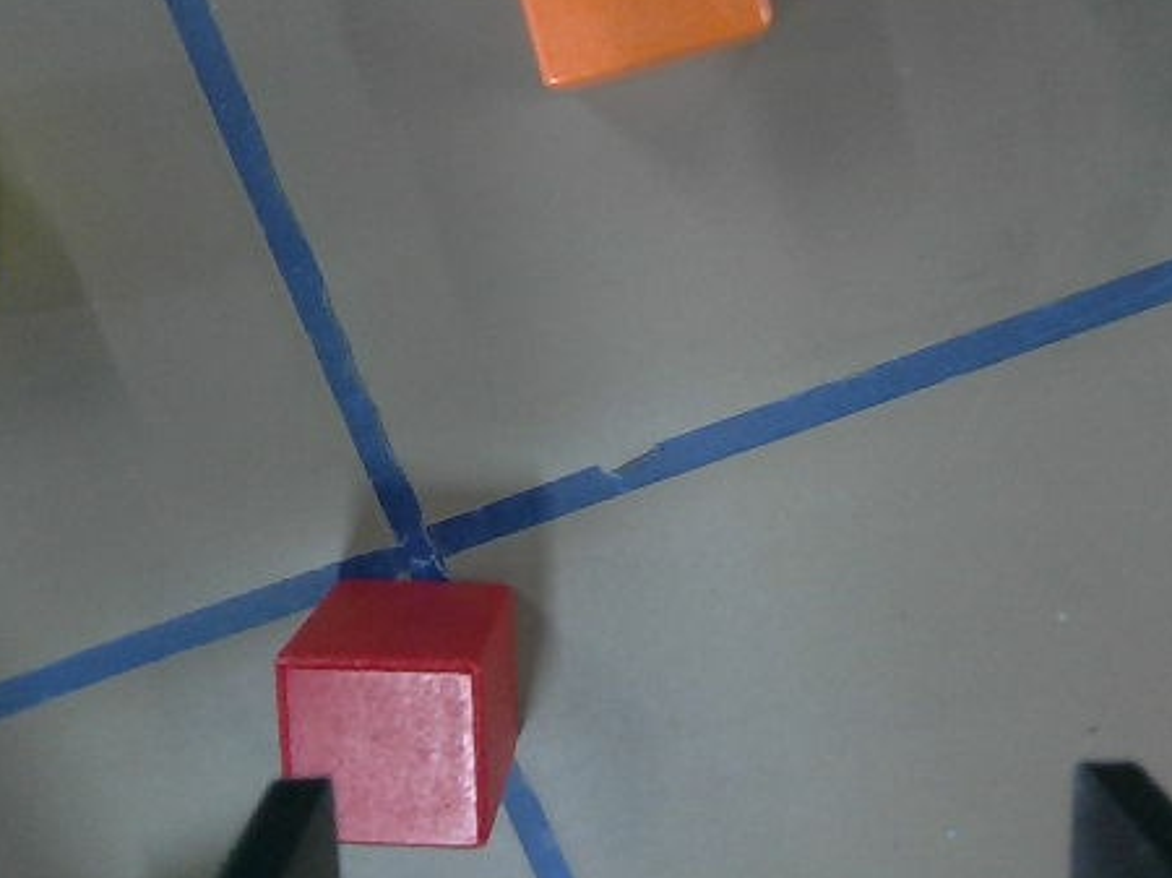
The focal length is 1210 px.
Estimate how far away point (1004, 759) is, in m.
0.327
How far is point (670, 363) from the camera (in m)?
0.313
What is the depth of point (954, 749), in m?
0.327
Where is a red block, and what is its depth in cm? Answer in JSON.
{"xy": [397, 673], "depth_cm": 28.2}
